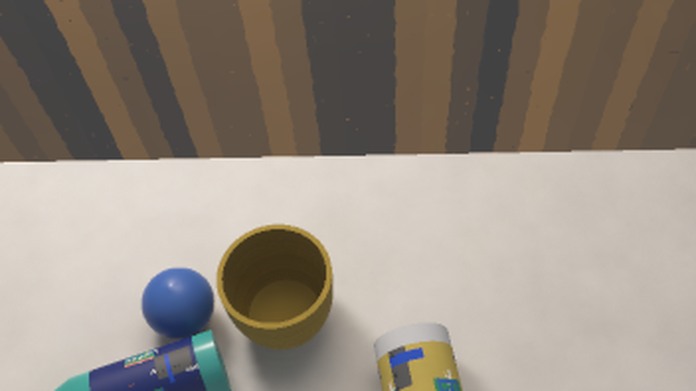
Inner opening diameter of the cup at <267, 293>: 3 inches
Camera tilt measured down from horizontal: 59 deg
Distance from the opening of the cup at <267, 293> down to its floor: 3 inches
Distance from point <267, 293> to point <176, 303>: 3 inches
